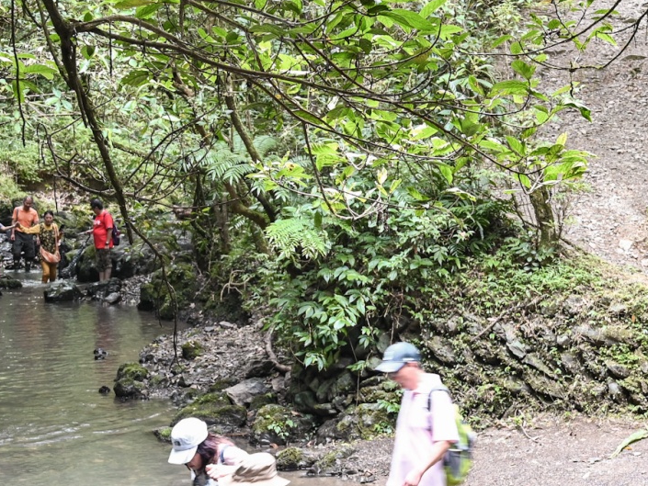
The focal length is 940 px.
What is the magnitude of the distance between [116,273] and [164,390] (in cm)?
1026

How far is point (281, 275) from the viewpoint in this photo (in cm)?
1244

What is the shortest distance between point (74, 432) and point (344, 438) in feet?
11.9

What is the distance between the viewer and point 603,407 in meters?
10.3

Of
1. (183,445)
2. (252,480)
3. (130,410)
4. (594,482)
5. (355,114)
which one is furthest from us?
(130,410)

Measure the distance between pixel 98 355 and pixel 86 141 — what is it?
4.22 metres

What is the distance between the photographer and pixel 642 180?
15688 millimetres

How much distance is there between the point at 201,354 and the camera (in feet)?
48.8

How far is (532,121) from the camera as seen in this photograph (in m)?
4.50

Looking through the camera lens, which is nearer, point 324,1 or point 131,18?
point 131,18

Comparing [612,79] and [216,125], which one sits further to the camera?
[612,79]

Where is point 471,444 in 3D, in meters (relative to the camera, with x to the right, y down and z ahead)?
(1.08, 1.48, 6.86)

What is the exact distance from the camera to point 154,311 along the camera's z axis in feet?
66.1

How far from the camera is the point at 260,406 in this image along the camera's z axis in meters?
12.0

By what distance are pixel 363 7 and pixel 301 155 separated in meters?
8.79

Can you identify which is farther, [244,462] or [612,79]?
[612,79]

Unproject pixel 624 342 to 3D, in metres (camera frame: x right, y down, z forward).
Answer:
(3.33, 1.10, 10.43)

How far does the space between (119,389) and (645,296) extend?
292 inches

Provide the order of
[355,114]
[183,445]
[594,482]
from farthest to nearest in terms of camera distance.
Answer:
[594,482] > [183,445] > [355,114]

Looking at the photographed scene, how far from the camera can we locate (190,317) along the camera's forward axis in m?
17.9

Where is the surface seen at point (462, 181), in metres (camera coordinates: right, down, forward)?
(1.64, -0.72, 11.19)

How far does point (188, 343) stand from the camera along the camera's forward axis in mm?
15387

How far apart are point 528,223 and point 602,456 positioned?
3.29 m
